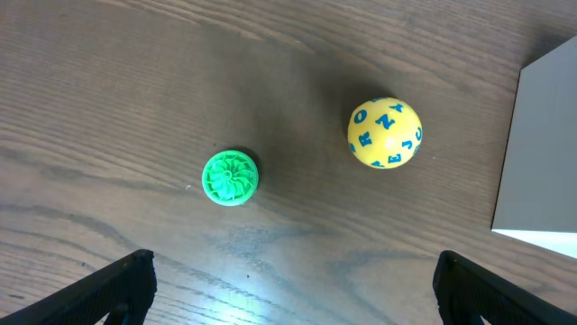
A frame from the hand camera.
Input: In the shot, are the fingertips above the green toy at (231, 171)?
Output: No.
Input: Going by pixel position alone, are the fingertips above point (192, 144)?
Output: No.
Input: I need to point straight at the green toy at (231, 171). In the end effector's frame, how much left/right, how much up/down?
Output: Move the gripper 5.4 cm left and 5.3 cm down.
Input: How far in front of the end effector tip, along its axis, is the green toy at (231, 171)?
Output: 16.7 cm or so.
